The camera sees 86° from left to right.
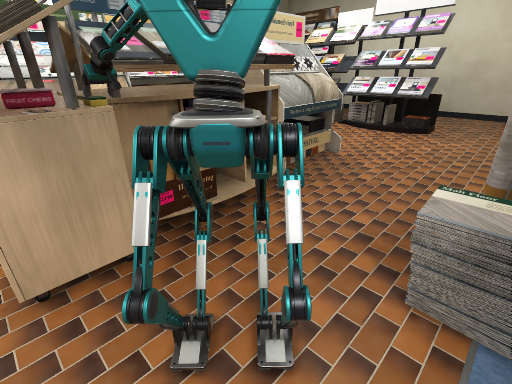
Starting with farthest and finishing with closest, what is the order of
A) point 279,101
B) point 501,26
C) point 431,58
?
point 501,26 > point 431,58 > point 279,101

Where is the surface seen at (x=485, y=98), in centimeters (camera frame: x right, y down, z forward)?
(384.9, -156.8, 462.2)

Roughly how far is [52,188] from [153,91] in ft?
2.847

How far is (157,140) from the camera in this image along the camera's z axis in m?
0.628

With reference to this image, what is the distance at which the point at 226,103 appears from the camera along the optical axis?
594 millimetres

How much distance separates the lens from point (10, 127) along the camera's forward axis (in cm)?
89.1

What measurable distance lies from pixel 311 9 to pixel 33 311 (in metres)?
7.235

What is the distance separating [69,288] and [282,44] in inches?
102.64

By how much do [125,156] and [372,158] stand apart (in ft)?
7.839

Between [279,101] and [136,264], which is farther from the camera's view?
[279,101]

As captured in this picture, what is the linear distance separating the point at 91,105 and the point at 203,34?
748 millimetres

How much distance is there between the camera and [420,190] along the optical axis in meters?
2.111

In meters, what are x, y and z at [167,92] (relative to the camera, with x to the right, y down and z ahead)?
(-0.498, -0.560, 1.551)

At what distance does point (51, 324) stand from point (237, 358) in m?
0.727

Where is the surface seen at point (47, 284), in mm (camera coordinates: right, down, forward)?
(-830, 368, 1097)

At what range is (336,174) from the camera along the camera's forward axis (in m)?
2.455

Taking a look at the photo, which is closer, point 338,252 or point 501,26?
point 338,252

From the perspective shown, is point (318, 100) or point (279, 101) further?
point (318, 100)

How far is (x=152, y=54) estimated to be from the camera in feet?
4.212

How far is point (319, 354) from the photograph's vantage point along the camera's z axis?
0.917 m

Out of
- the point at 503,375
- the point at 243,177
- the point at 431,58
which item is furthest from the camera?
the point at 431,58

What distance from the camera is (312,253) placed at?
141.6 cm

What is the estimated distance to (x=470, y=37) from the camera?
14.849 feet
